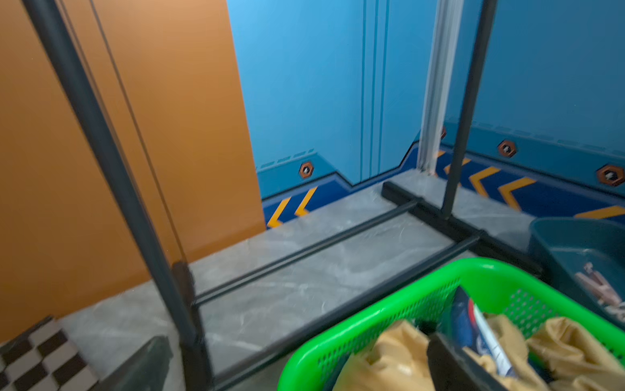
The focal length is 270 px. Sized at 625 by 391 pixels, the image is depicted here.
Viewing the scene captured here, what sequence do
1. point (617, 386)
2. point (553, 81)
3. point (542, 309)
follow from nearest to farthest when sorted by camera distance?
1. point (617, 386)
2. point (542, 309)
3. point (553, 81)

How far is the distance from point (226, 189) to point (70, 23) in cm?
34.9

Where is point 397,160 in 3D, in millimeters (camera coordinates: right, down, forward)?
(274, -108, 893)

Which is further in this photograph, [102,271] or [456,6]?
[456,6]

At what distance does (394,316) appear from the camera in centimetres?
36.5

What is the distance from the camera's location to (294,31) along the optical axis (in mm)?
559

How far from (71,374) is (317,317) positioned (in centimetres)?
36.3

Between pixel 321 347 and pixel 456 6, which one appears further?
pixel 456 6

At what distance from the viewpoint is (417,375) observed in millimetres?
257

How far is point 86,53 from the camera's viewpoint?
393 mm

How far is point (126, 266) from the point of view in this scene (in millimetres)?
536

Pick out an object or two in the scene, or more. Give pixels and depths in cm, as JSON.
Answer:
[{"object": "dark teal tray", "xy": [575, 243], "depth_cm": 55.6}]

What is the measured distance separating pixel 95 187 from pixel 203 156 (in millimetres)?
190

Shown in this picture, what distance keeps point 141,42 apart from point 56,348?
1.529ft

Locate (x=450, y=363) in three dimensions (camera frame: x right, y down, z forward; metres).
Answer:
(0.044, 0.051, 0.090)

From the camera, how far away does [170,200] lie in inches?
21.20

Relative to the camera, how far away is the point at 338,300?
1.615 ft

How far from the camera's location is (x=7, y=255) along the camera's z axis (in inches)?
16.66
